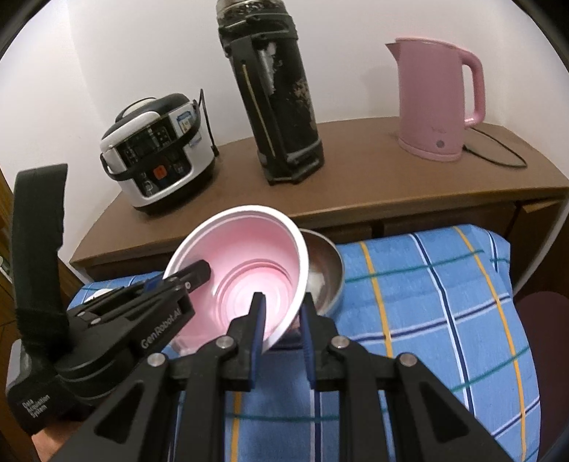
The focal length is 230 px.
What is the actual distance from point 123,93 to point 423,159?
824 millimetres

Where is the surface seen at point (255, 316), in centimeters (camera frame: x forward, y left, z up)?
(9.4, 1.3, -3.8)

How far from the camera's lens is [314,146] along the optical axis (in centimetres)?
34.3

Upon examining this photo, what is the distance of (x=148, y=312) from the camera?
88 mm

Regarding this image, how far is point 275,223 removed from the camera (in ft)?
0.517

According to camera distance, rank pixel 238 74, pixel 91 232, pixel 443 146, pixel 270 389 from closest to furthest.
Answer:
pixel 270 389, pixel 238 74, pixel 443 146, pixel 91 232

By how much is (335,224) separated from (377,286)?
4.05 inches

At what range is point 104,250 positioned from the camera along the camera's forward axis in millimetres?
365

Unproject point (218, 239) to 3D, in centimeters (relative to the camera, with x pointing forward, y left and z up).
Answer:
(18.4, 5.5, -0.7)

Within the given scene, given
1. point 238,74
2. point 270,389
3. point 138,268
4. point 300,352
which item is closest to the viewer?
point 270,389

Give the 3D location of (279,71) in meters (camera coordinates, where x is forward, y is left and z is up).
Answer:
(0.251, 0.006, 0.219)

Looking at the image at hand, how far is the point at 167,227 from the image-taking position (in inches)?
13.91

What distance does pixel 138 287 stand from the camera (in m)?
0.147

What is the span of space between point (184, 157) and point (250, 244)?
26.6 cm

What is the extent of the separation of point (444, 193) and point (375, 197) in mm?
112

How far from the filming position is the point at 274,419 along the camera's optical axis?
15.8 centimetres

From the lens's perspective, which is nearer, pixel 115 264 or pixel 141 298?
pixel 141 298

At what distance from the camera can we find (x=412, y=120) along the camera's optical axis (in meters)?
0.324

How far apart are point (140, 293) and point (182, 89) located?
60.2cm

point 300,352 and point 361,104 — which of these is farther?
point 361,104

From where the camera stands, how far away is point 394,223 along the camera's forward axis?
0.995ft

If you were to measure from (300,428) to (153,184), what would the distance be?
0.412 m

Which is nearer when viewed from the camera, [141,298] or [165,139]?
[141,298]
